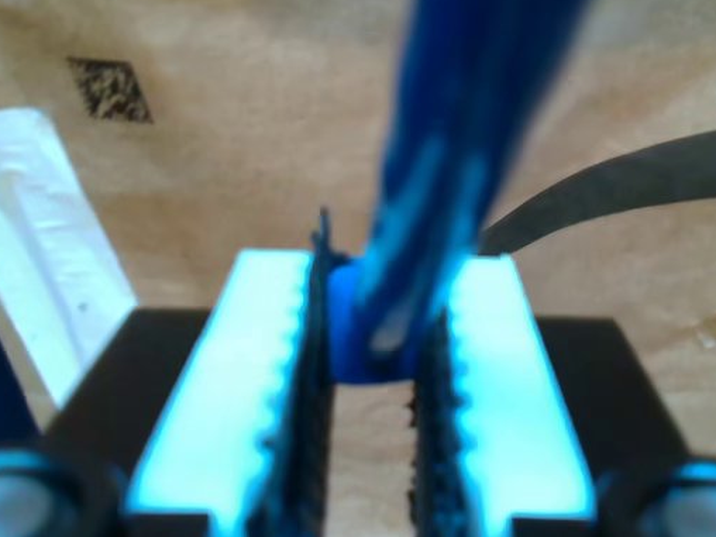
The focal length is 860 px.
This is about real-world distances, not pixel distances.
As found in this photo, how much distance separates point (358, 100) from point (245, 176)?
0.042 metres

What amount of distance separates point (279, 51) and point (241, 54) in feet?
0.033

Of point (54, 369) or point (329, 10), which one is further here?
point (54, 369)

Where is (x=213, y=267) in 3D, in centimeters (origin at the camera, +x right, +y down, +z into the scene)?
(-4.5, 0.0, 27.3)

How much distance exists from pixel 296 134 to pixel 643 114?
0.094 m

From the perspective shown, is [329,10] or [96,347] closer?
[329,10]

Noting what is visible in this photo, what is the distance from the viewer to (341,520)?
339 millimetres

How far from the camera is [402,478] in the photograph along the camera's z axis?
322mm

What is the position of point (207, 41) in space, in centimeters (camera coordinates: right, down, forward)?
(-3.9, -5.9, 22.8)

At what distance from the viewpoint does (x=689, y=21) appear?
0.211m

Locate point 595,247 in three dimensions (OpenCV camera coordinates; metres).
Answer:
(0.071, -0.006, 0.254)

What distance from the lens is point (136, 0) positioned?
0.224m

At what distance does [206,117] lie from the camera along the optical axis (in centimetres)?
24.1

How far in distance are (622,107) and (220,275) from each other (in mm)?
132

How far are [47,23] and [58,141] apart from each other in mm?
36

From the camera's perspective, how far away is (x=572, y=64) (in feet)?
0.727

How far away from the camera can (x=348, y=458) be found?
0.319 m

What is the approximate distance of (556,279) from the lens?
0.263 meters

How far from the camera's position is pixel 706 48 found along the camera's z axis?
0.214 metres
